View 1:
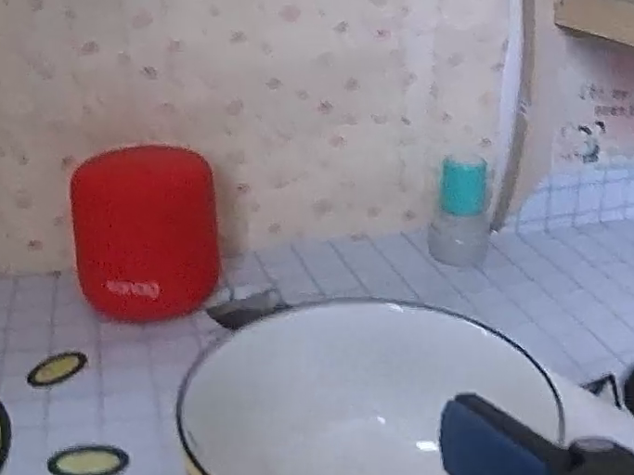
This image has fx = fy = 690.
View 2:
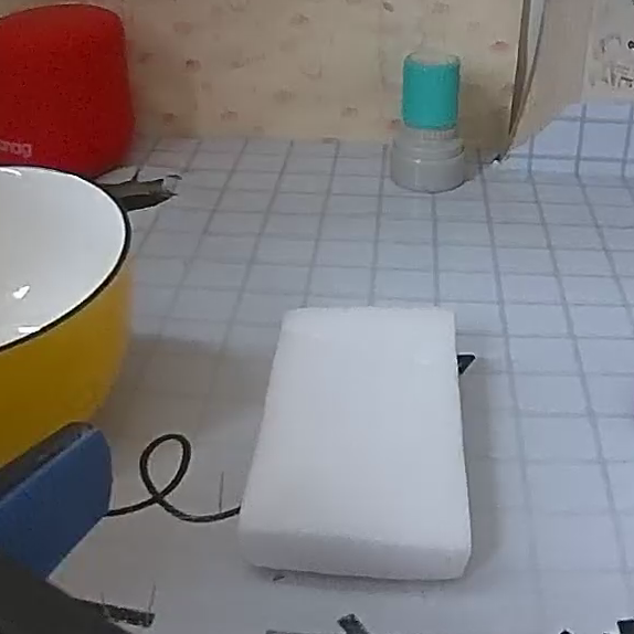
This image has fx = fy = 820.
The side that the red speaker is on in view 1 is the left.
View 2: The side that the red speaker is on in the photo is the left.
